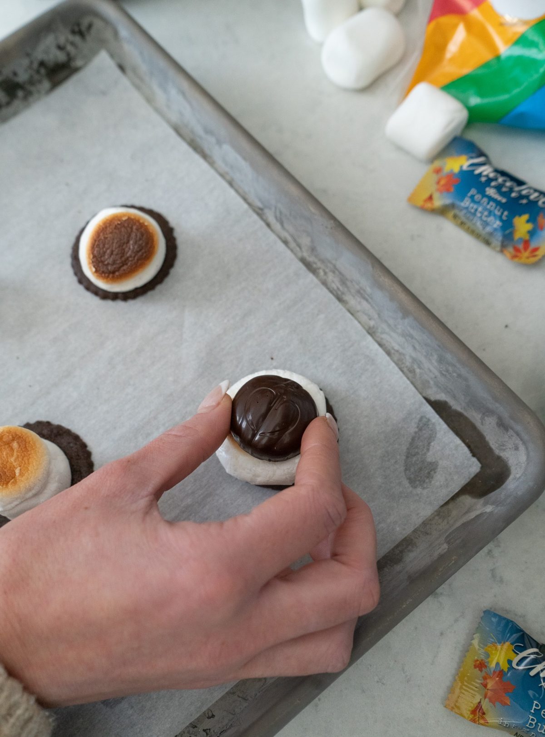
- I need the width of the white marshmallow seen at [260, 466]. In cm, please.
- 4.9 cm
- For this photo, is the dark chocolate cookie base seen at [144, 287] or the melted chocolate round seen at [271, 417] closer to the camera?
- The melted chocolate round
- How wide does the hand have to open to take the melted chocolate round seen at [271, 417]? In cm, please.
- 3.4 cm
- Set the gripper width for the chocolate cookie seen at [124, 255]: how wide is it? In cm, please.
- 4.8 cm
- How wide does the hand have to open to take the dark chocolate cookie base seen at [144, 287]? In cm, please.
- 4.8 cm
